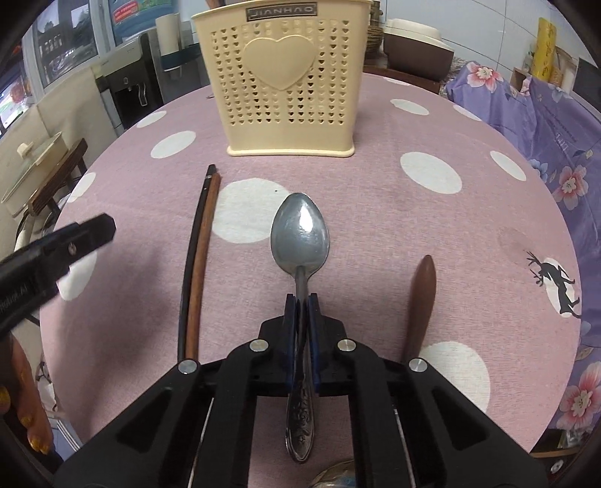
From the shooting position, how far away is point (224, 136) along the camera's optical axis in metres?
0.254

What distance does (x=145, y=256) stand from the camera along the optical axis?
0.153 m

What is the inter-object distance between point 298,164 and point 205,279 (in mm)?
133

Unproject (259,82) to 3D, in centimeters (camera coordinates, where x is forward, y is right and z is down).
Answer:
(15.7, -3.4, -13.4)

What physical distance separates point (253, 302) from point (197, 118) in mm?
324

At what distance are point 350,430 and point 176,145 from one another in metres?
0.339

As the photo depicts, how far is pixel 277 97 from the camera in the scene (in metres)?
0.169

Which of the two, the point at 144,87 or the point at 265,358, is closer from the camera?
the point at 265,358

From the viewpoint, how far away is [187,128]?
285mm

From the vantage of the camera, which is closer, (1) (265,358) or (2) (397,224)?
(1) (265,358)

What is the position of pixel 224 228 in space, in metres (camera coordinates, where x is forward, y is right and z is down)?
(0.166, -0.057, -0.011)

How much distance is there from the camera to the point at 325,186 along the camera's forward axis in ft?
0.620

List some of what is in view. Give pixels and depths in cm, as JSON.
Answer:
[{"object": "counter", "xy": [376, 210], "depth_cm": 17.1}, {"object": "spoon", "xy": [299, 235], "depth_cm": 14.3}]

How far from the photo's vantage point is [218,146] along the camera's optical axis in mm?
239

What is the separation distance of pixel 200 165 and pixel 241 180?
63mm

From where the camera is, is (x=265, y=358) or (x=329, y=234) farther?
(x=329, y=234)

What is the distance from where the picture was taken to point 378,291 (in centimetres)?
13.2

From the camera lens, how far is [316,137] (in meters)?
0.201
